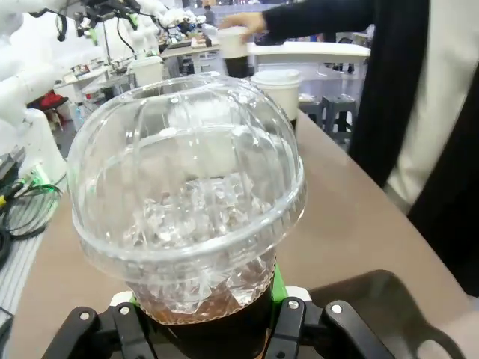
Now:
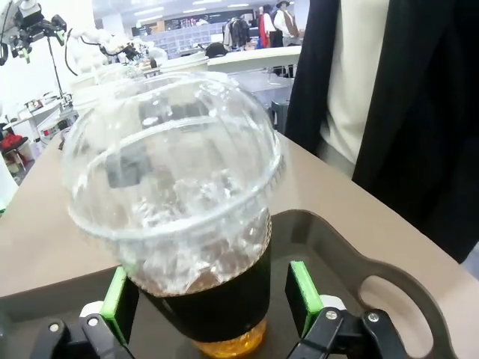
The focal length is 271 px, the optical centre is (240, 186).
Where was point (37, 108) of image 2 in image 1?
[83, 73]
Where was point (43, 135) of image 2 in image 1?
[85, 99]
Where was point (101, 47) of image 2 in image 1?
[155, 19]
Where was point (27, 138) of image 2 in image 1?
[67, 99]
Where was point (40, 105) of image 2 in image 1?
[87, 70]
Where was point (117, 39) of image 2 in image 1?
[173, 12]
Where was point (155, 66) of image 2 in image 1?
[210, 45]
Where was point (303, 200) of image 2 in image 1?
[380, 252]
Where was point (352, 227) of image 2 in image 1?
[417, 287]
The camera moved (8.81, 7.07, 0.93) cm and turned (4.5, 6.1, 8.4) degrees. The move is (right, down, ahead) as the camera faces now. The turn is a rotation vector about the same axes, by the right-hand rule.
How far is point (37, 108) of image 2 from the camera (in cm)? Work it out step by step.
Match in image 1: (83, 73)
Lens distortion: too large to triangulate
Depth by eye ≈ 186.1 cm
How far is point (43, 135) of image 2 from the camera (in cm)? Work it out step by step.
Match in image 1: (85, 99)
Lens distortion: too large to triangulate
Depth by eye ≈ 207.1 cm
